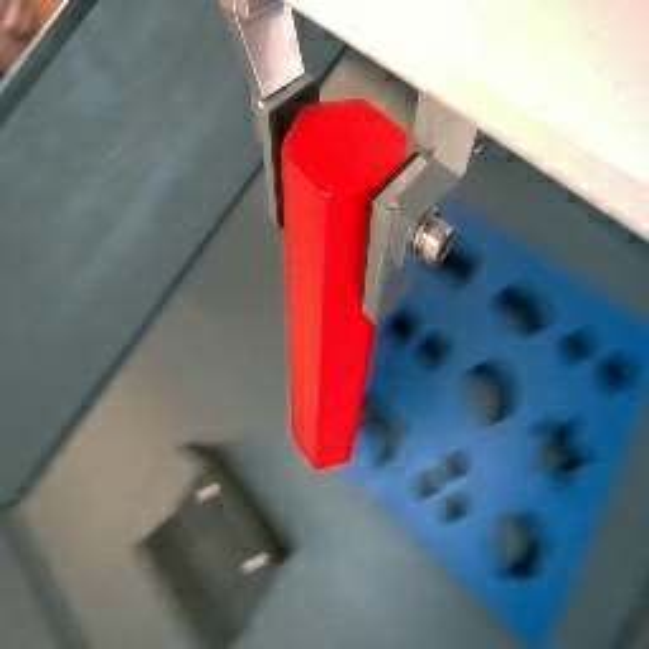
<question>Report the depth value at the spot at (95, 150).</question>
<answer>429 millimeters</answer>
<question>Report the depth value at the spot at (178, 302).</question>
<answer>486 millimeters</answer>
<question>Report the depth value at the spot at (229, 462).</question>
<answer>425 millimeters</answer>
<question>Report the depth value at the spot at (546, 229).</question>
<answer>421 millimeters</answer>
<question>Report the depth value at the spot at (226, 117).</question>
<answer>472 millimeters</answer>
